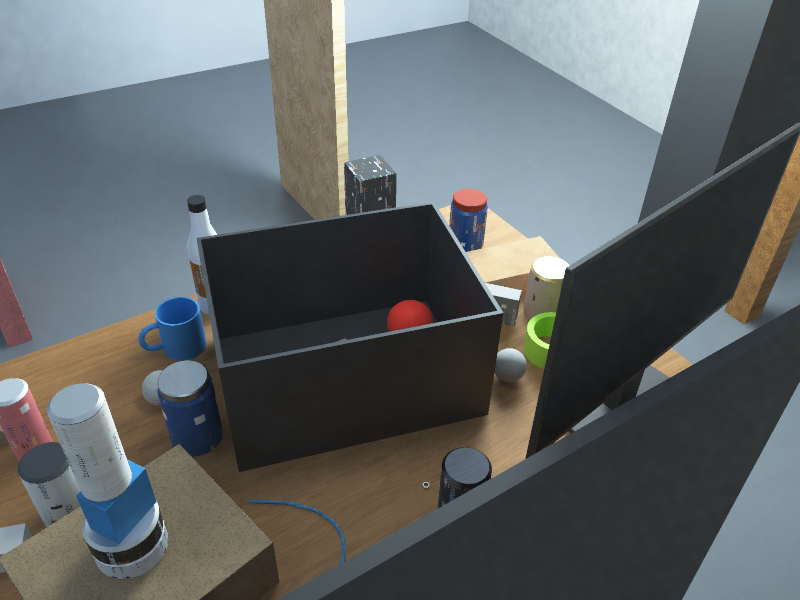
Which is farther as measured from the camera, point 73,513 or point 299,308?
point 299,308

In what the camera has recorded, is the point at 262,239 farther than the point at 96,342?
No

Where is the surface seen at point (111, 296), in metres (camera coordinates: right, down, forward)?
(-0.961, -0.012, 2.457)

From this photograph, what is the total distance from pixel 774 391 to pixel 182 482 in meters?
0.851

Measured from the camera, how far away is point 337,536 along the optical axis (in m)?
1.019

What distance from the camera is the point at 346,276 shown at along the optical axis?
130.5 centimetres

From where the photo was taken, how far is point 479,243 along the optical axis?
4.967ft

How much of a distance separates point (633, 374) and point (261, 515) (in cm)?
58.6

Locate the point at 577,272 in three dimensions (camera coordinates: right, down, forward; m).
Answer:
(0.193, -0.030, 0.800)

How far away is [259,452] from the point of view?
108.2cm

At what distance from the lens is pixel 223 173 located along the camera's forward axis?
306.9cm

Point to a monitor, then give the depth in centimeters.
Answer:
(652, 291), 98.8 centimeters

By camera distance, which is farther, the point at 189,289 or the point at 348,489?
the point at 189,289

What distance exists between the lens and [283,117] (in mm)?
2733

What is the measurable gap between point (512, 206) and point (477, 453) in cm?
205.7

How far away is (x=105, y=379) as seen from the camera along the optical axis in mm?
1233

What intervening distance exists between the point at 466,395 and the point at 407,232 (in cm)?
31.3

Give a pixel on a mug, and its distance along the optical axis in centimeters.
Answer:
(180,335), 123.4 centimeters

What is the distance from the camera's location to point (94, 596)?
0.847 meters
